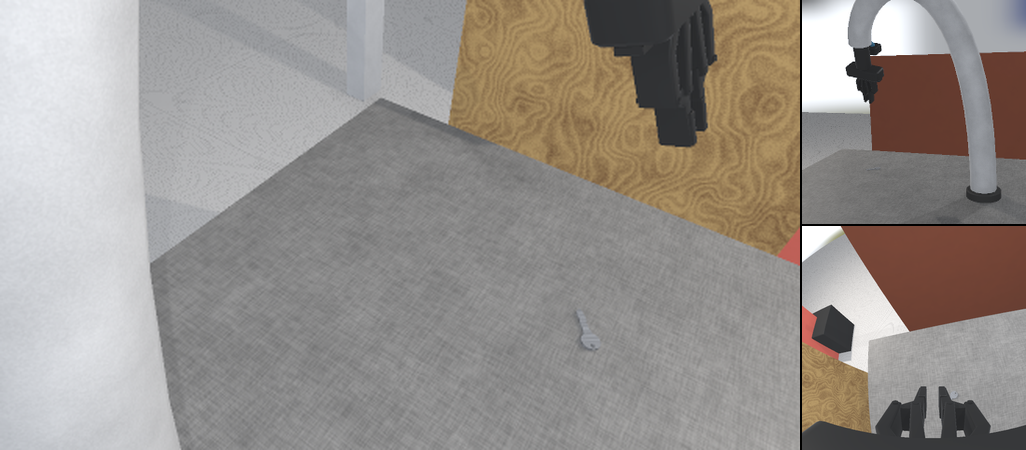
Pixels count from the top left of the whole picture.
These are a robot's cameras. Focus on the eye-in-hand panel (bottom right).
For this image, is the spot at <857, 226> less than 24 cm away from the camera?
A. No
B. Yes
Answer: A
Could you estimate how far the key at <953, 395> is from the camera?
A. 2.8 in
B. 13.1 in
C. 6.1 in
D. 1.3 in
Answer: B
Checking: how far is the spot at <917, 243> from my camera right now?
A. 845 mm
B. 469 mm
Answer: B
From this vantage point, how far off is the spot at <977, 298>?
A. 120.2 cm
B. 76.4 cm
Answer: B
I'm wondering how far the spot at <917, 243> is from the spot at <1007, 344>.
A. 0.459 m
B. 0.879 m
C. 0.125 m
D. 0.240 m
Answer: A
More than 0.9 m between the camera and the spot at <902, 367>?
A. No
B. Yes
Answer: A
